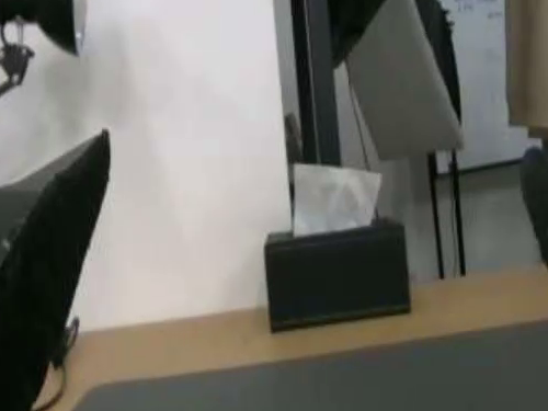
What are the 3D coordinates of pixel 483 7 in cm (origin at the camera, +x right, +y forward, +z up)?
(113.0, 281.7, 80.2)

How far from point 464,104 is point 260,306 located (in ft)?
7.494

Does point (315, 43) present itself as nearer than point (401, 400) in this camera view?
No

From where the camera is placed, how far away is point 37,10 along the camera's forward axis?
0.725m

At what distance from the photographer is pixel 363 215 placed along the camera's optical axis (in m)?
0.789

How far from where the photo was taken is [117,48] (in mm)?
913

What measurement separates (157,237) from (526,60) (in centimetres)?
107.1

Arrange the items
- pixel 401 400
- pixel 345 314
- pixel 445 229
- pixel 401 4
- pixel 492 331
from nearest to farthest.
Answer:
pixel 401 400, pixel 492 331, pixel 345 314, pixel 401 4, pixel 445 229

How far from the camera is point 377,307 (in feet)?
2.445

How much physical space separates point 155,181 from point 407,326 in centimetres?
46.1

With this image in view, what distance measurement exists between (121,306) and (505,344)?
0.619m

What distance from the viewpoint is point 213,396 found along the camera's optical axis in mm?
561

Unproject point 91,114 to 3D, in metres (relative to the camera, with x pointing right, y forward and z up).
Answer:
(-0.316, 0.918, 0.120)

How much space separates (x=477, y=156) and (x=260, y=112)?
2267mm

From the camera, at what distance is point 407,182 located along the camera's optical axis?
3.148 m

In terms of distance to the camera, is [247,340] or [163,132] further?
[163,132]

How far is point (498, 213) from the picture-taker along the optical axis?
298.5 centimetres

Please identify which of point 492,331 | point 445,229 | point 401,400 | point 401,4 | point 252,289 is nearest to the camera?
point 401,400

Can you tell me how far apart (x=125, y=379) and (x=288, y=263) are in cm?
24.2

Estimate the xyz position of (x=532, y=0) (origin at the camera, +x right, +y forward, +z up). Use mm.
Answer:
(683, 1383, 407)

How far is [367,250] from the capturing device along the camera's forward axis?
74.4 cm

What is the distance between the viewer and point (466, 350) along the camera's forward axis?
0.576m

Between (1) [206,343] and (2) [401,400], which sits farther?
(1) [206,343]
